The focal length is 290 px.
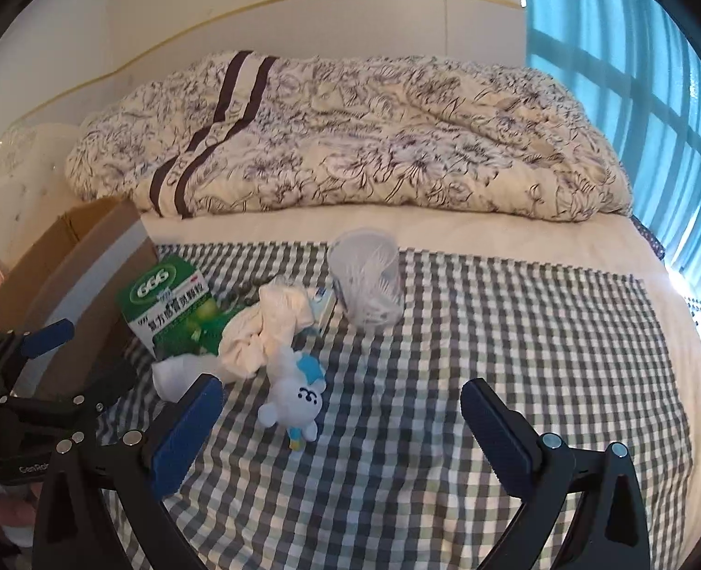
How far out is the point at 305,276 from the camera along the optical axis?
347 mm

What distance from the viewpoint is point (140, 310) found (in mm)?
214

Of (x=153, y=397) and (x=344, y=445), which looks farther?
(x=153, y=397)

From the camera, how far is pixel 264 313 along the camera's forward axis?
233mm

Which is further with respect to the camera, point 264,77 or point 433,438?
point 264,77

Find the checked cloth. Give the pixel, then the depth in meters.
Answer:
(506, 355), 0.241 meters

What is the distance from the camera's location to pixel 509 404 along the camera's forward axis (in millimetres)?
204

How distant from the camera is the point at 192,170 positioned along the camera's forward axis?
516 mm

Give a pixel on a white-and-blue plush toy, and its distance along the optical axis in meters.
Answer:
(297, 397), 0.197 meters

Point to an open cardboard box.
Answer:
(79, 267)

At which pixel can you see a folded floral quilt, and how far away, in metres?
[344,132], 0.519 metres

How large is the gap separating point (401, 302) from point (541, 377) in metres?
0.161

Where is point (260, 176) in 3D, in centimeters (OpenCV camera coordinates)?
(-15.6, -19.0, 45.7)

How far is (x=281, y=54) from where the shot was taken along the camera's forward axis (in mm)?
885

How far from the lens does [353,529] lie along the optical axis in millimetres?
150

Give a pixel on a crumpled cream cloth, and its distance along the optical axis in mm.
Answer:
(265, 327), 229 mm

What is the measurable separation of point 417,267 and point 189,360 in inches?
10.41

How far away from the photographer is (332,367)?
256 millimetres

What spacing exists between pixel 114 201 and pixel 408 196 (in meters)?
0.437

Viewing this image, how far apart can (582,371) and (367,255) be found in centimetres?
25.2

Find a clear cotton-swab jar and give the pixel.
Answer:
(367, 281)

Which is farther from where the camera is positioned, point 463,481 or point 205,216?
point 205,216

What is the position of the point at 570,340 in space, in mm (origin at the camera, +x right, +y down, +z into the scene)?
(241, 57, 241)
